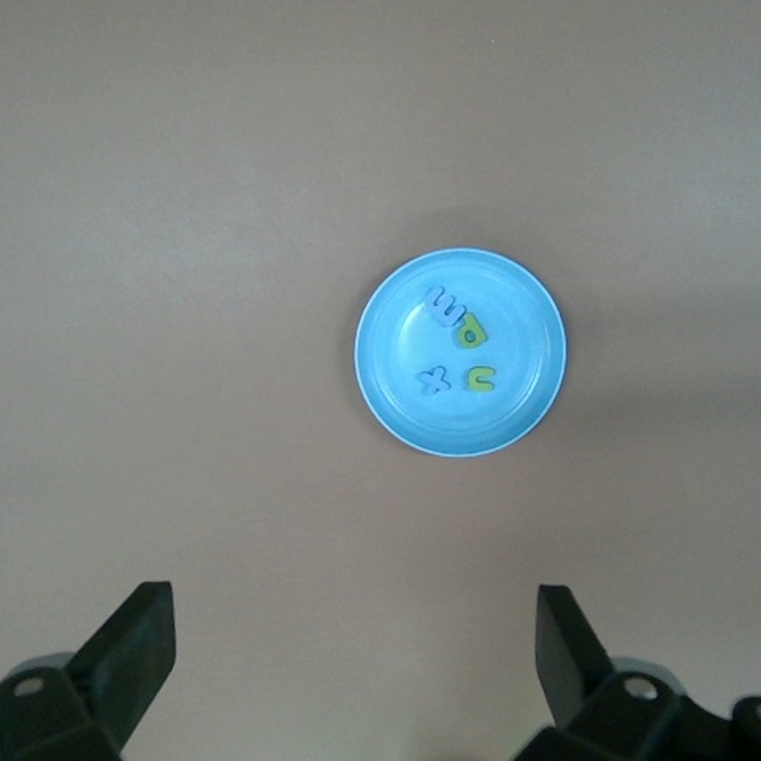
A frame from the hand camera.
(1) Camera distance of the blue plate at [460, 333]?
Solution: Seen from the camera, the blue plate at [460, 333] lies at a depth of 59.9 centimeters.
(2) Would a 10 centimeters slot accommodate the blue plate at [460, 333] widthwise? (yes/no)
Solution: no
